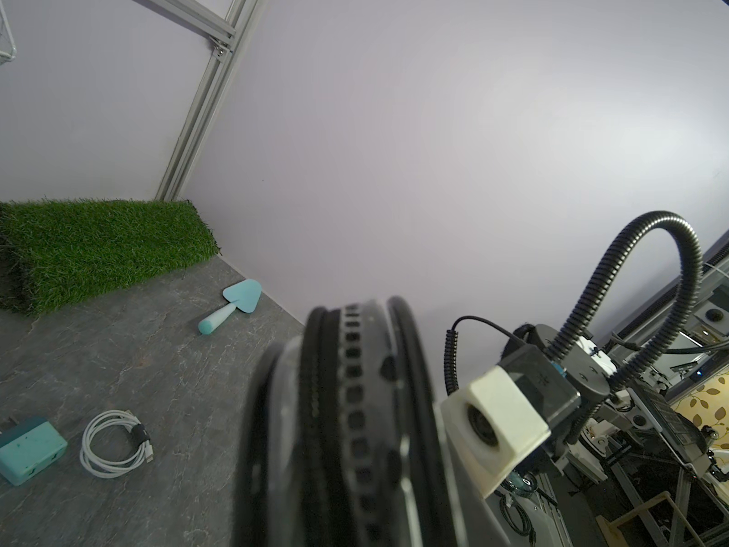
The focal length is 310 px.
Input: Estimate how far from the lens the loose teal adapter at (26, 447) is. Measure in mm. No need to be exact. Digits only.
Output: 307
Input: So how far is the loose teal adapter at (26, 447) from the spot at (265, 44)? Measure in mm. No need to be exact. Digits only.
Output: 716
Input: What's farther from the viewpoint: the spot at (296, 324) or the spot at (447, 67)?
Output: spot at (296, 324)
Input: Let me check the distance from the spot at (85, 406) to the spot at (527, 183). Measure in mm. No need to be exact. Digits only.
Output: 795
